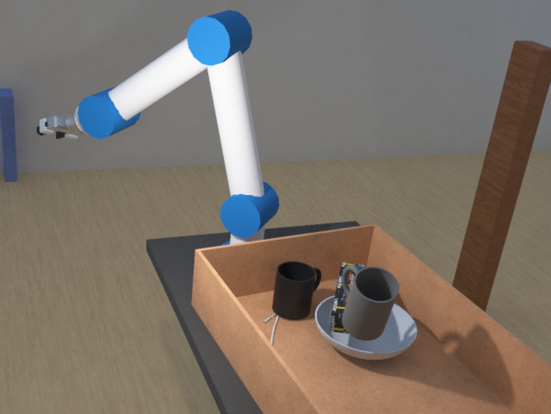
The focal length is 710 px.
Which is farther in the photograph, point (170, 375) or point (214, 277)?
point (170, 375)

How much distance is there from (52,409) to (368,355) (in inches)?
44.58

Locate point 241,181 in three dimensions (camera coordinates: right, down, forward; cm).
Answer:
(-6.7, -5.0, 138.8)

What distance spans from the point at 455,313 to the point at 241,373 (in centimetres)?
40.2

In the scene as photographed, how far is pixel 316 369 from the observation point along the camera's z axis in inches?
47.69

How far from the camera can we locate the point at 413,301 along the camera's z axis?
1.379 metres

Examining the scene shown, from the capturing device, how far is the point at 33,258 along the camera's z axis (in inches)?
104.75

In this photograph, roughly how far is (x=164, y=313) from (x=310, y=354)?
1.272 metres

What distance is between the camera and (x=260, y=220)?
4.549ft

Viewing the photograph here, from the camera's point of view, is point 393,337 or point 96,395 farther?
point 96,395

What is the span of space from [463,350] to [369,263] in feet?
0.999

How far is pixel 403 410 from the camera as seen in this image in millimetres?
1143

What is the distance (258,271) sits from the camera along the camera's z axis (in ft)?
4.533

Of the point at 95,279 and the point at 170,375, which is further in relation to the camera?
the point at 95,279

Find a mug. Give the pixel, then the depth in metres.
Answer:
(363, 310), 1.134 metres

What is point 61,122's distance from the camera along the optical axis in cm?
150.9

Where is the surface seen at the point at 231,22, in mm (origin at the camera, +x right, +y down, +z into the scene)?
(-81, -335, 1292)

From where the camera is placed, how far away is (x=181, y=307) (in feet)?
4.390
